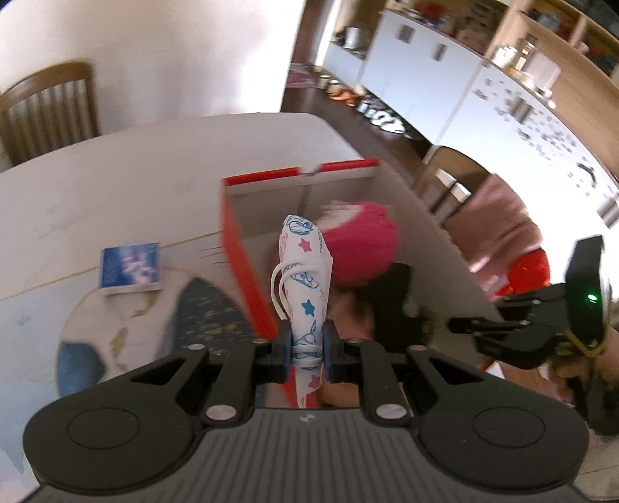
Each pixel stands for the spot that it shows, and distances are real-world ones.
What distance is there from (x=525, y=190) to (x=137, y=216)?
190.8 centimetres

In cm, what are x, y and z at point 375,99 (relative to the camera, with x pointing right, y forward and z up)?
(60.1, 224.1, 139.4)

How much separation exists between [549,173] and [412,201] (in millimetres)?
1603

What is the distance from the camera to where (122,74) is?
765mm

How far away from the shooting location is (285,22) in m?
0.915

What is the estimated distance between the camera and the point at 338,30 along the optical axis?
2.242 meters

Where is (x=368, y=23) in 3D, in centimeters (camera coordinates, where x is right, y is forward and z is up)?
(58.2, 202.9, 222.2)

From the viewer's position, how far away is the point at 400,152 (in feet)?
6.735

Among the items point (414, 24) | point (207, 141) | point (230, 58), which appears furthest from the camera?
point (414, 24)

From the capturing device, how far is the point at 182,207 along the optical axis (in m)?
0.373

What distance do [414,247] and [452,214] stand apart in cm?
44.9

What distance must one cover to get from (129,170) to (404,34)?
2.284 meters

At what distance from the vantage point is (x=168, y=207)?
0.367m

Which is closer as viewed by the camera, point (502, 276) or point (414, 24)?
point (502, 276)

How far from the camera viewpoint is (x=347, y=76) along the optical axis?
236.2 centimetres

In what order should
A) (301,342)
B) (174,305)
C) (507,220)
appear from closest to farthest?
(301,342) < (174,305) < (507,220)

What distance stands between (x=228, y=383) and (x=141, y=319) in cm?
26.3

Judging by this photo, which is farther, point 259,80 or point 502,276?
point 259,80

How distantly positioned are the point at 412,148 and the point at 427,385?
2410 mm

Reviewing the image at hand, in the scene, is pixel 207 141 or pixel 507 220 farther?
pixel 507 220

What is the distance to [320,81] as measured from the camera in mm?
2405

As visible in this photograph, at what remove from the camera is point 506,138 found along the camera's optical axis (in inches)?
53.85

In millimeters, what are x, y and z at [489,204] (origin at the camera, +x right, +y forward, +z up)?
(446, 599, 130)
